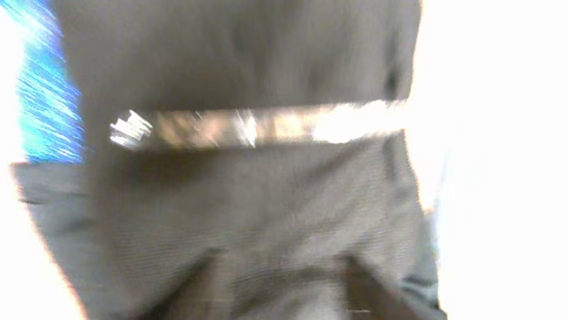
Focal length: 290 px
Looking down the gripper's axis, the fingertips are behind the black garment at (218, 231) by 58 mm.
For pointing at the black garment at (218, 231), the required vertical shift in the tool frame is down.
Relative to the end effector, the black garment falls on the left.
